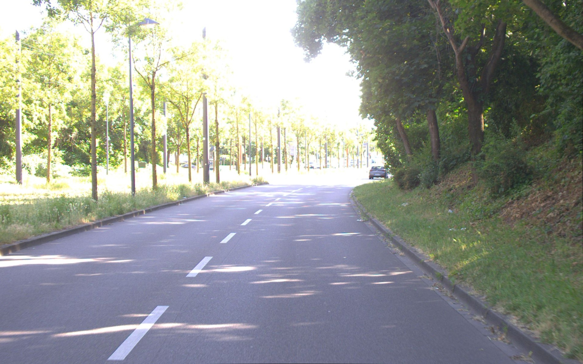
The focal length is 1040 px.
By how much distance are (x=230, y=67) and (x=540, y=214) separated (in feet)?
112

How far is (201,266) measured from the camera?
51.1 ft

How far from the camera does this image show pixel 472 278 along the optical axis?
1226cm

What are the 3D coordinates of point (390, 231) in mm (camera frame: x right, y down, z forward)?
(2220, 1156, 22773)

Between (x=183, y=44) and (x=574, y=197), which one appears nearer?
(x=574, y=197)

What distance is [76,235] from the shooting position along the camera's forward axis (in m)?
21.4

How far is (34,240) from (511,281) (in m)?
10.5

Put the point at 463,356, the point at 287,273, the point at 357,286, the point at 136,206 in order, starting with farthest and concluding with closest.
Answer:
1. the point at 136,206
2. the point at 287,273
3. the point at 357,286
4. the point at 463,356

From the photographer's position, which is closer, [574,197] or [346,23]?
[574,197]

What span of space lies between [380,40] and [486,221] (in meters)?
8.17

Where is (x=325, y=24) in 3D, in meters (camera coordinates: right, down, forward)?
(1.20, -5.08, 34.57)

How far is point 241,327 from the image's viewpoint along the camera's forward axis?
32.7 ft

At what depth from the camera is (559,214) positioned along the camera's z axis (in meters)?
15.9

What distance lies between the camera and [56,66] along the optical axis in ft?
195

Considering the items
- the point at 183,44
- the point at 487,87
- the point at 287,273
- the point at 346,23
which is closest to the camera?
the point at 287,273

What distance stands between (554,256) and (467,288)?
1.23 meters

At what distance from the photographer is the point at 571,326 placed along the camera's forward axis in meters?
8.39

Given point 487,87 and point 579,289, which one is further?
point 487,87

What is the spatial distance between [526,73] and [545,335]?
742 inches

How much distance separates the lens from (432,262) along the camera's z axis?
49.5ft

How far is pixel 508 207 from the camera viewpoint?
19206mm

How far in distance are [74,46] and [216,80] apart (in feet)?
42.8

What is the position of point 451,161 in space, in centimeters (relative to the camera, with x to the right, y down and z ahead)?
(530, -54, 3411)
